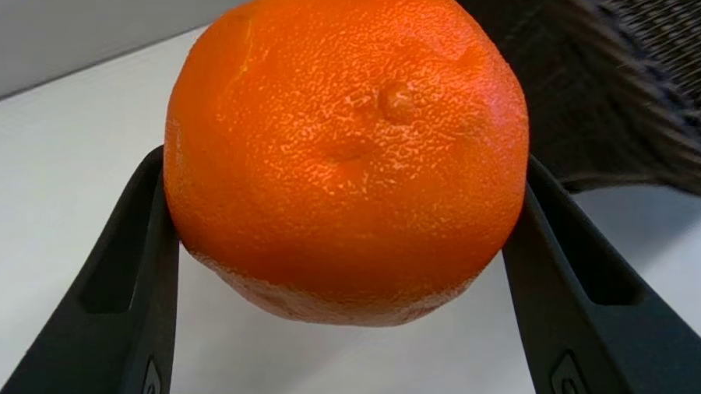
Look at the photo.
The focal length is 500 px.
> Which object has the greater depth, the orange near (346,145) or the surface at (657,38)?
The surface at (657,38).
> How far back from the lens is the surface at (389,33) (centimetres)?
About 8.1 centimetres.
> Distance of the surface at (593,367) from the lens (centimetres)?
About 8.0 centimetres.
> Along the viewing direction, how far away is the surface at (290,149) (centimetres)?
About 7.5 centimetres.
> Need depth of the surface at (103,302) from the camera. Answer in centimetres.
About 8.2 centimetres.
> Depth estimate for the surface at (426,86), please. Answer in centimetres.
About 7.8 centimetres.
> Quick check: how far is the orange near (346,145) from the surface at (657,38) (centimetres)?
About 31.3 centimetres.
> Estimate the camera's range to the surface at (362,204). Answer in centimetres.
About 7.5 centimetres.
